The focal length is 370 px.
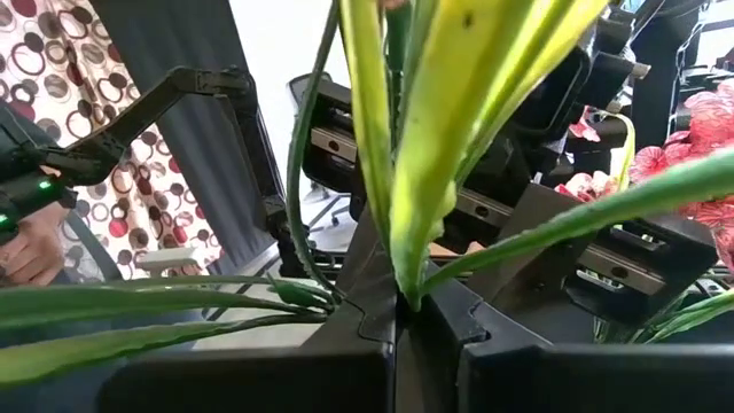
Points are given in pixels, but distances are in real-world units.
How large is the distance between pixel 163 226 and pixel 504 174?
234.2cm

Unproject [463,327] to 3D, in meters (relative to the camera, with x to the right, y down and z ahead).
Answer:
(0.016, 0.021, 0.065)

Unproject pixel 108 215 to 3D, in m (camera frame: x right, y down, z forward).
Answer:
(-1.369, 0.040, 1.901)

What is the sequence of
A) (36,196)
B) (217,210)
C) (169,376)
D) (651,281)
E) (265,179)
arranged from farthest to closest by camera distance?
(217,210), (265,179), (36,196), (651,281), (169,376)

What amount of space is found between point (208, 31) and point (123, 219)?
3.913 feet

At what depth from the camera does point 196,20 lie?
2.161 metres

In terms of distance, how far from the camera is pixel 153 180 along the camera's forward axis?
2.096 m

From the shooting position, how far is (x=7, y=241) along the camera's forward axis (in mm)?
456

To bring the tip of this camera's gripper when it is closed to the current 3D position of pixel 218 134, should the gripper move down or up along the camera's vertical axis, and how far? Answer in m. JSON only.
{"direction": "up", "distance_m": 0.485}

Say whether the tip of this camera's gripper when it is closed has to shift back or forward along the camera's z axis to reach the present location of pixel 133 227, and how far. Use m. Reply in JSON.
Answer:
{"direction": "forward", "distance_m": 1.888}

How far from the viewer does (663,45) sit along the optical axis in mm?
412

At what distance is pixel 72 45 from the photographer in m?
1.832

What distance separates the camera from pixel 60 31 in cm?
179.2

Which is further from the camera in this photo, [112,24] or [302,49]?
[302,49]

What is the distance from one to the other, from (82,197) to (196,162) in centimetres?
63.5

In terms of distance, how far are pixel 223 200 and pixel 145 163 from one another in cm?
51.4

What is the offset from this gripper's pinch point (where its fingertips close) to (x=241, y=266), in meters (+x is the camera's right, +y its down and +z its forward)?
(-0.931, 0.395, 2.475)

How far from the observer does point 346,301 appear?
7.4 centimetres

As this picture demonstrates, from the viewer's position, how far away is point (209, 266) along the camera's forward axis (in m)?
2.356

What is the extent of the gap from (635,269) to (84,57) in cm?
245.7

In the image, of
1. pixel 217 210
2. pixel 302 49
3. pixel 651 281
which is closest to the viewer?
pixel 651 281

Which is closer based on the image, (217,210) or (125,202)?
(125,202)

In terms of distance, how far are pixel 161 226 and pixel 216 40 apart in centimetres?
115.9

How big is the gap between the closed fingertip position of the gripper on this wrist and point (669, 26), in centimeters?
47.5

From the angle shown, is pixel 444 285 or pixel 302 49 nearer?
pixel 444 285

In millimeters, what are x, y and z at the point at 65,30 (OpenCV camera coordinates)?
(-1516, -872, 1814)

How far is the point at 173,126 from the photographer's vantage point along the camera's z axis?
2.183 metres
